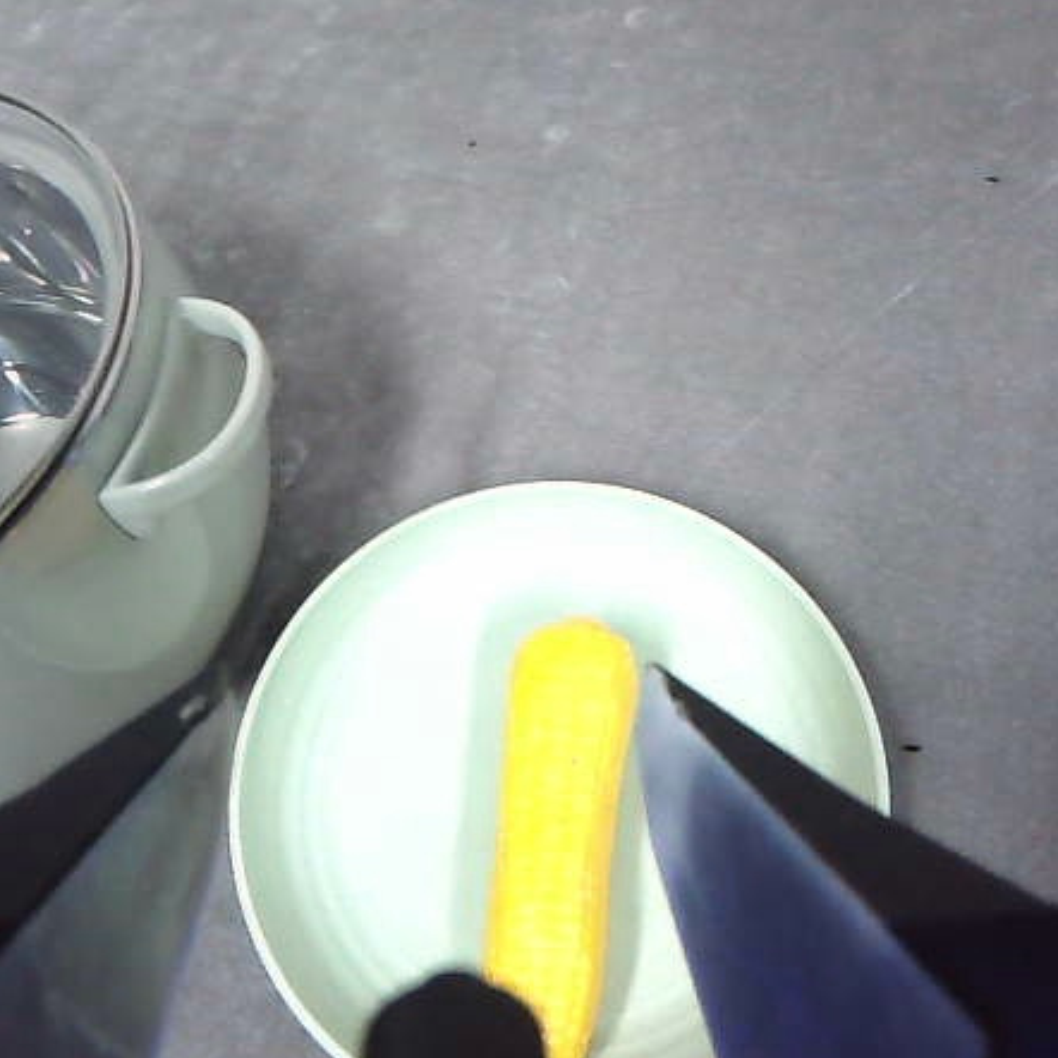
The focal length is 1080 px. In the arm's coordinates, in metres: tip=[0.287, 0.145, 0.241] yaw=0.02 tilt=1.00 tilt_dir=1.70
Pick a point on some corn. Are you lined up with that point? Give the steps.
Corn: at (563, 815)
Going straight down, the gripper lands at: (546, 996)
Offset right in the picture ≈ 0.008 m
Offset up in the picture ≈ 0.045 m
Picture right, in the arm's axes = (cos(yaw), sin(yaw)) = (cos(0.02), sin(0.02)) = (1.000, 0.020)
Picture up, in the arm's axes = (-sin(yaw), cos(yaw)) = (-0.020, 1.000)
Move = offset right × picture right + offset up × picture up = 0.008 × (1.000, 0.020) + 0.045 × (-0.020, 1.000) = (0.007, 0.045) m
Target = tip + move = (0.287, 0.145) + (0.007, 0.045) = (0.294, 0.190) m
Distance to move = √(0.007² + 0.045²) = 0.046 m
Lined up (within 0.02 m)? 0.046 ≥ 0.02, so no
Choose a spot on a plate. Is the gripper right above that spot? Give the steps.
Plate: at (369, 774)
Going straight down, the gripper lands at: (546, 996)
Offset right in the picture ≈ -0.057 m
Offset up in the picture ≈ 0.074 m
Picture right, in the arm's axes = (cos(yaw), sin(yaw)) = (cos(0.02), sin(0.02)) = (1.000, 0.020)
Picture up, in the arm's axes = (-sin(yaw), cos(yaw)) = (-0.020, 1.000)
Move = offset right × picture right + offset up × picture up = -0.057 × (1.000, 0.020) + 0.074 × (-0.020, 1.000) = (-0.058, 0.073) m
Target = tip + move = (0.287, 0.145) + (-0.058, 0.073) = (0.229, 0.218) m
Distance to move = √((-0.058)² + 0.073²) = 0.093 m
Lined up (within 0.02 m)? 0.093 ≥ 0.02, so no
